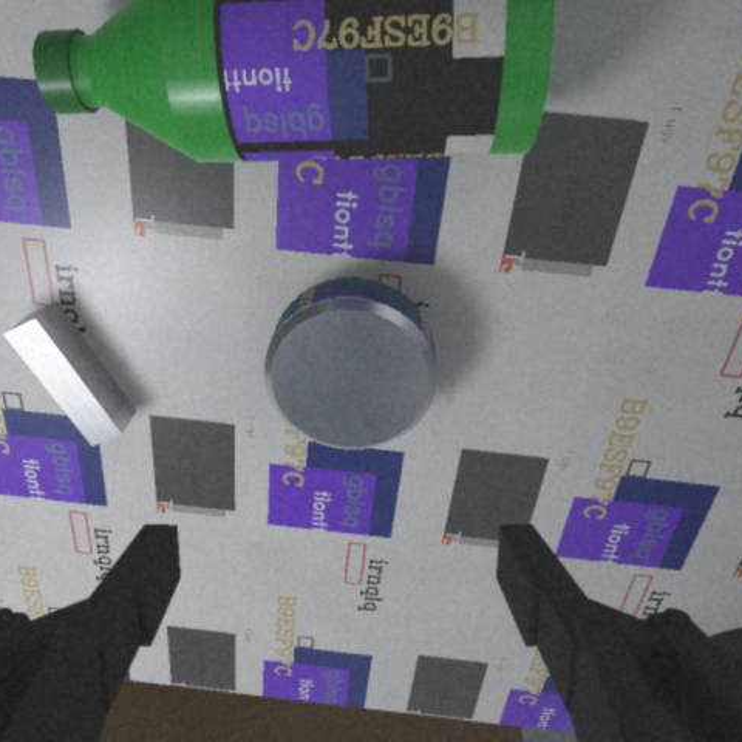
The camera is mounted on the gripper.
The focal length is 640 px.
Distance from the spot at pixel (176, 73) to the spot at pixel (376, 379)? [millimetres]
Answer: 157 mm
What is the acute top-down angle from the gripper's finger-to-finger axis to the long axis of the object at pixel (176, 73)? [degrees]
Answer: 3 deg
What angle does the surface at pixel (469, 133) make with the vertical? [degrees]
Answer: 48 deg
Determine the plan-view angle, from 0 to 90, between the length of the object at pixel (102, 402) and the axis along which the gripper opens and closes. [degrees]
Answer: 64 deg
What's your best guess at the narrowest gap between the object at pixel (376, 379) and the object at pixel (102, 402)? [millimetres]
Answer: 90 mm
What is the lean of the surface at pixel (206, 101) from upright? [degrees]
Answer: 75 deg
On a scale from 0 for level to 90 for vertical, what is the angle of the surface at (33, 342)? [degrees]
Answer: 0 deg
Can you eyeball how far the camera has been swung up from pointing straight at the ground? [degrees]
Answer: 29 deg
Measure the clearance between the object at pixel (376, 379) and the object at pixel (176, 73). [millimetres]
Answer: 63 mm
